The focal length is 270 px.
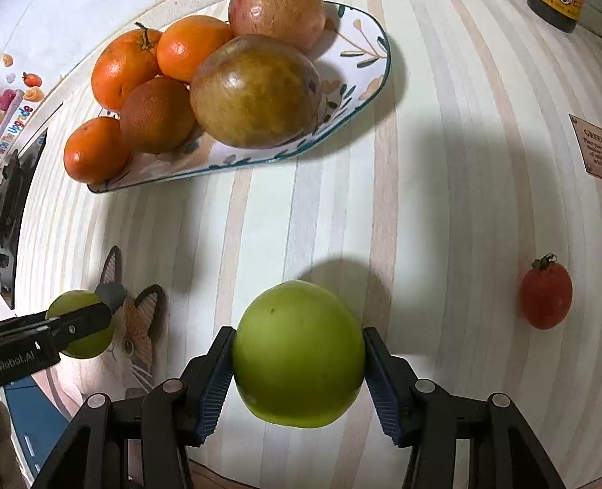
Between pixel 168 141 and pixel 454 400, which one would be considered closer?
pixel 454 400

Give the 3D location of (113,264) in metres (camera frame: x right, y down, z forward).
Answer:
(-0.155, 0.014, 0.187)

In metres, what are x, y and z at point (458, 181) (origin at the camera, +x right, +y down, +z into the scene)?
(0.083, -0.035, 0.124)

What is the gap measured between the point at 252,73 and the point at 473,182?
12.1 cm

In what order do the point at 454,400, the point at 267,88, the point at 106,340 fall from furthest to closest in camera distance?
the point at 106,340 → the point at 267,88 → the point at 454,400

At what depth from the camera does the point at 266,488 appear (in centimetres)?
11.9

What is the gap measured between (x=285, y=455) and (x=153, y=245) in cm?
16.4

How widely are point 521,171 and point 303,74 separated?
0.419ft

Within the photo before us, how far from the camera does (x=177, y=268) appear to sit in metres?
0.164

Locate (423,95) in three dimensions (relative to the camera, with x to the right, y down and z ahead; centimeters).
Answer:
(7.5, -9.3, 13.7)

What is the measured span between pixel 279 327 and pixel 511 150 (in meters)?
0.157

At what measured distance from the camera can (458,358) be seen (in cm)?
10.8

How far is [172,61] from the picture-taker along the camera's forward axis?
0.134 metres

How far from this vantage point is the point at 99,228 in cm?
20.3

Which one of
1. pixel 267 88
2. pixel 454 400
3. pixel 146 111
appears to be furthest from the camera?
pixel 146 111

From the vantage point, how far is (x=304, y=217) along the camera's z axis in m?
0.145

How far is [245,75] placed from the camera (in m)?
0.099

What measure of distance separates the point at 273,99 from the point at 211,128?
3.5 cm

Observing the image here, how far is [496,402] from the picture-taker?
5.5 cm

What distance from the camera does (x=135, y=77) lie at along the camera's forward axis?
0.478ft

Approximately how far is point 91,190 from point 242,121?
0.524 ft

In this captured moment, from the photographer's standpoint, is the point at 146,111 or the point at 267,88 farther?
the point at 146,111

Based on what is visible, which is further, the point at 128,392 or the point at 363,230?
the point at 128,392
